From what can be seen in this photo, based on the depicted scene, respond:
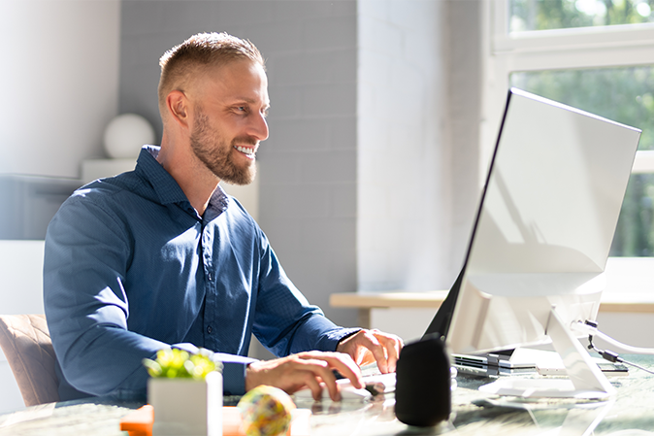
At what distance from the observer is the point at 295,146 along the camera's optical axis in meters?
2.62

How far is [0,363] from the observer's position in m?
2.10

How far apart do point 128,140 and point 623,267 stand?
213cm

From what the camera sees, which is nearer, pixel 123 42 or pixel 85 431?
pixel 85 431

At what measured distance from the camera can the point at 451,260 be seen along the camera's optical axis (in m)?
3.03

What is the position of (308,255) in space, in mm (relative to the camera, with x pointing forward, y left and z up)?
(2580, 73, -146)

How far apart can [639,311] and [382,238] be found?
939mm

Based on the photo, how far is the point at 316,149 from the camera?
8.48ft

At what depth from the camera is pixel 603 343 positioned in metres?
2.34

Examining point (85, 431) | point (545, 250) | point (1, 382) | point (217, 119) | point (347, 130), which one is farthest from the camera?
point (347, 130)

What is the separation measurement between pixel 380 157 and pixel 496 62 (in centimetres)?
81

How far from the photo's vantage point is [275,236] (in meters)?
2.63

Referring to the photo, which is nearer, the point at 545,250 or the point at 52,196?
the point at 545,250

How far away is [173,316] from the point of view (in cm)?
132

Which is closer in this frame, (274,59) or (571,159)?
(571,159)

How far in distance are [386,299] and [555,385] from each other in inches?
50.5

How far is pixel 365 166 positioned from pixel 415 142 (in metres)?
0.37

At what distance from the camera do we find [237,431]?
712 mm

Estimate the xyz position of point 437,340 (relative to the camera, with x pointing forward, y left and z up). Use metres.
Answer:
(0.78, -0.13, -0.14)

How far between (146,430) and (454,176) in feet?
8.09

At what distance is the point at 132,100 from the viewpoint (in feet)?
9.51

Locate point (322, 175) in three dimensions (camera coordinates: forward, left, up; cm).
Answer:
(257, 2, 16)

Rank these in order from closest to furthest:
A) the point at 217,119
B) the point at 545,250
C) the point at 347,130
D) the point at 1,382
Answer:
the point at 545,250
the point at 217,119
the point at 1,382
the point at 347,130
